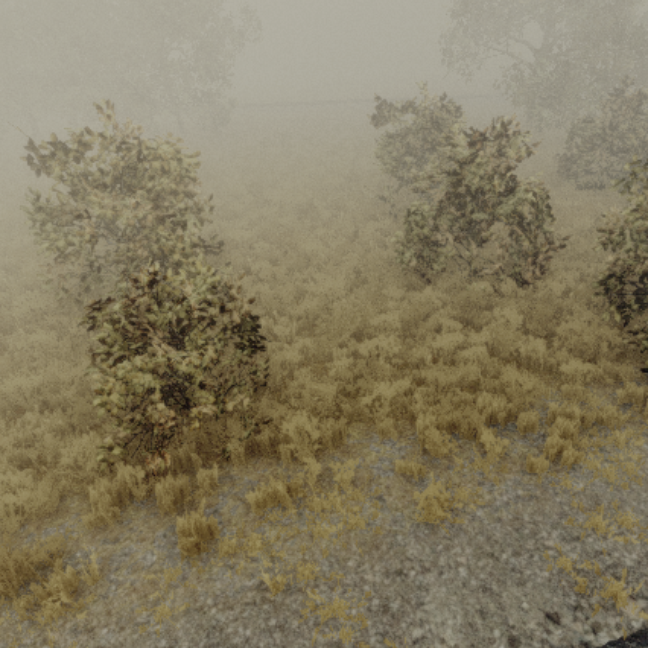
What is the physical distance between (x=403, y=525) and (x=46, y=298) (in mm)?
8684

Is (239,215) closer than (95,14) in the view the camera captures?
Yes

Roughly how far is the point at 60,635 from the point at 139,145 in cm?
779

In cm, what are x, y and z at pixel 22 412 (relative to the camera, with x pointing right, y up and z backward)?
(-475, -144, -811)

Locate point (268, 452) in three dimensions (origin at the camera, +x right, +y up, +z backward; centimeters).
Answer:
(-74, -180, -677)

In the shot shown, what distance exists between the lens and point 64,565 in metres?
5.33

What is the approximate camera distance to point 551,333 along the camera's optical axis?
8.87 m

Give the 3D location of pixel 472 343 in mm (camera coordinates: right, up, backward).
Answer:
(2683, -351, -8506)

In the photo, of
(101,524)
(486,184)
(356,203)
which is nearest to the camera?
(101,524)

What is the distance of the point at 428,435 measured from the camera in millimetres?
6173

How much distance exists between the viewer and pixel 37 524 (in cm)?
593

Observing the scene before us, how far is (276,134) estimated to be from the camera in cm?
2863

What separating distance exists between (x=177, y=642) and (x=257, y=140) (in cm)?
2678

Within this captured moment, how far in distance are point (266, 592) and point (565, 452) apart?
393 centimetres

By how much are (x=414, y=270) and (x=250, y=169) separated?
13.5m

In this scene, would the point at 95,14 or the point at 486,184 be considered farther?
the point at 95,14

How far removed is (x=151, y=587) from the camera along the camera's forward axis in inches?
196

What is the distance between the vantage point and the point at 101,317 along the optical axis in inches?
239

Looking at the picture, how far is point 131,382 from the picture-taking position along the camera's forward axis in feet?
19.2

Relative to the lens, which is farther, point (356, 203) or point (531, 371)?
point (356, 203)

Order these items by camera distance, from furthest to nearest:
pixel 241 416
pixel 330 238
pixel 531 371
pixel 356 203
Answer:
pixel 356 203, pixel 330 238, pixel 531 371, pixel 241 416

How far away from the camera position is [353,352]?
873 cm
